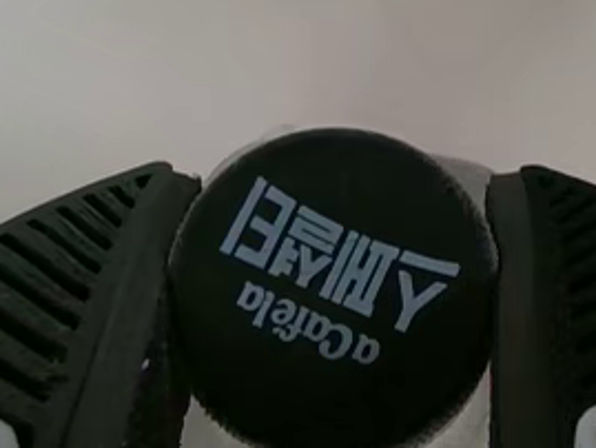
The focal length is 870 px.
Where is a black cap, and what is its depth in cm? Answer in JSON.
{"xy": [333, 258], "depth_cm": 10.0}
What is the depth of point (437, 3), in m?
0.330
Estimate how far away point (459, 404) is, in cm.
10.0
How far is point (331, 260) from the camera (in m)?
0.100
